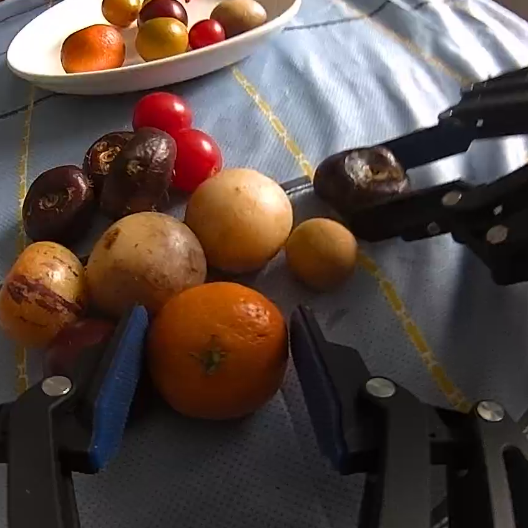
(1) Depth-wise, the orange at (218, 351) or the red tomato at (166, 112): which comes first? Tell me briefly.
Solution: The orange, it seems.
(2) How far should the jaws open to grab the orange at (218, 351), in cm? Tell me briefly.
Solution: I'd estimate 4.1 cm.
(3) What's the range from the camera to the dark fruit at (58, 207), in cm? Tell me briefly.
Solution: 17.0 cm, roughly.
